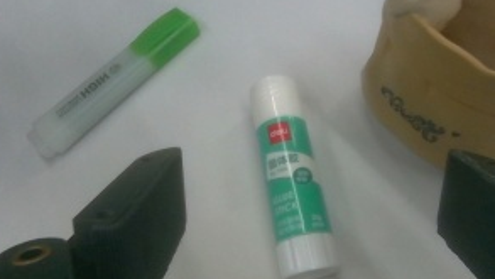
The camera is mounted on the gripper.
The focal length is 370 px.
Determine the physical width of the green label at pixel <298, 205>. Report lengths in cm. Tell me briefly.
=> 2.1 cm
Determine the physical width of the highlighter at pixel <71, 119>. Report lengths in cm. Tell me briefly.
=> 2.4 cm
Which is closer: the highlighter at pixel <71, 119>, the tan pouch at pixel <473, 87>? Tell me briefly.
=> The tan pouch.
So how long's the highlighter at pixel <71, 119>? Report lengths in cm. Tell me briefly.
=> Roughly 11.9 cm at its longest.
